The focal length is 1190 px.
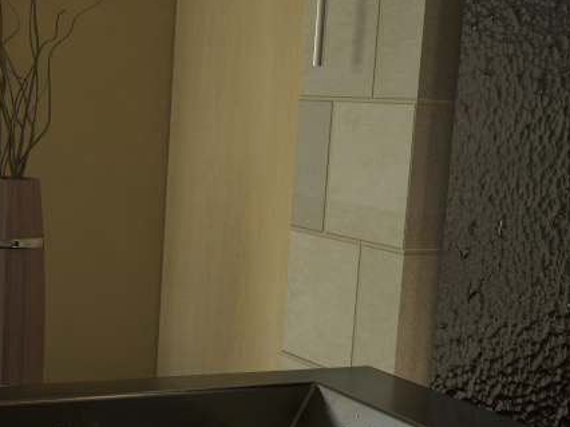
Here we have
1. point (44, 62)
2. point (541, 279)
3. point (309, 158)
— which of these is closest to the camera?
point (541, 279)

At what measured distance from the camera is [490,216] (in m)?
2.29

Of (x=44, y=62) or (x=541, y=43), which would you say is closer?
(x=541, y=43)

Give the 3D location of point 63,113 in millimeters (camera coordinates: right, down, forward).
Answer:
(-751, -339, 4018)

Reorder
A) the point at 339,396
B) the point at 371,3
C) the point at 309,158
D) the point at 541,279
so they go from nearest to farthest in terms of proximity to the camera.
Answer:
the point at 339,396 → the point at 541,279 → the point at 371,3 → the point at 309,158

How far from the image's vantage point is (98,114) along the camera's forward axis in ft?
13.4

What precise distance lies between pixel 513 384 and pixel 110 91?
2265mm

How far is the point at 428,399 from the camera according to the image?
191cm

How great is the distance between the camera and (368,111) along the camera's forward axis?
8.57 feet

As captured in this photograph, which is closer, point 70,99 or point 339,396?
point 339,396

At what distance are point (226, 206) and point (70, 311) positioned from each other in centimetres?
71

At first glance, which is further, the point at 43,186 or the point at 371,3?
the point at 43,186

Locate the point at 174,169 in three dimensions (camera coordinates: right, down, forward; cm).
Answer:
(-39, -15, 419)

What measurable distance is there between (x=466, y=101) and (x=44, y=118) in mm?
2000

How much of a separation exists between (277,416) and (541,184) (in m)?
0.65

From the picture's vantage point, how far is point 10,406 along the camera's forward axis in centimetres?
170

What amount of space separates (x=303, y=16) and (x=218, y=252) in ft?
2.80

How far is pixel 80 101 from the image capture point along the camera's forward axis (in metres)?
4.05

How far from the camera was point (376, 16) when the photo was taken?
2.59 metres

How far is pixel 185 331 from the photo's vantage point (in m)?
4.10

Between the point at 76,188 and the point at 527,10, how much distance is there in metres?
2.20

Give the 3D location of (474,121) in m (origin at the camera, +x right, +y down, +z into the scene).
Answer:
(0.36, -0.18, 2.34)

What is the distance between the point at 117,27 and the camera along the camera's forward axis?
13.4 feet
